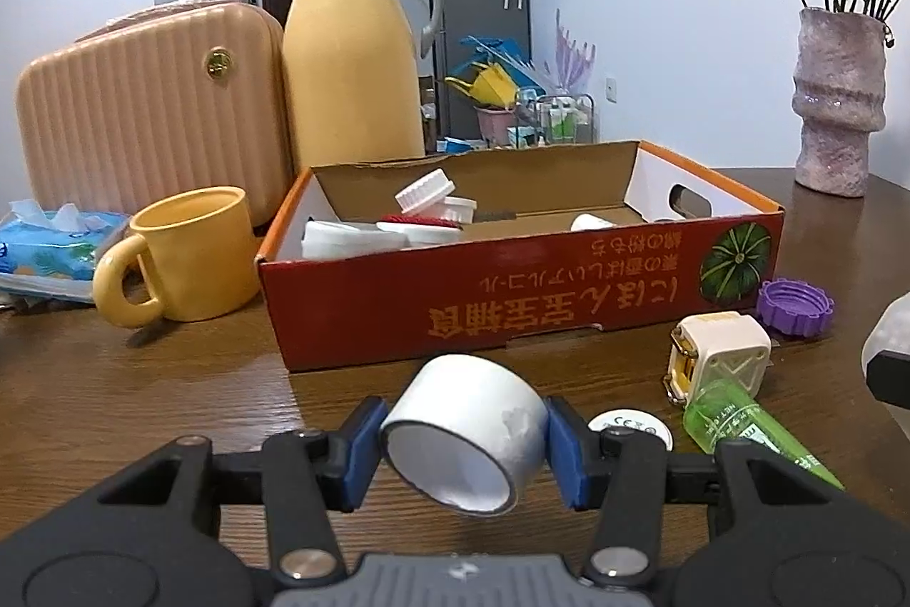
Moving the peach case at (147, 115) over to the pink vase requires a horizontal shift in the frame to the right.
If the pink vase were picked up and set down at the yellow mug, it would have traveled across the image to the left.
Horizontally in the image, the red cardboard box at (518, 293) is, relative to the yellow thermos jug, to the right.
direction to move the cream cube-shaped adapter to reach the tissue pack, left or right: left
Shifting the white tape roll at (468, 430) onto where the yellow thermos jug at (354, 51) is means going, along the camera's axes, 0.105 meters left, 0.248 meters up and 0.338 meters forward.
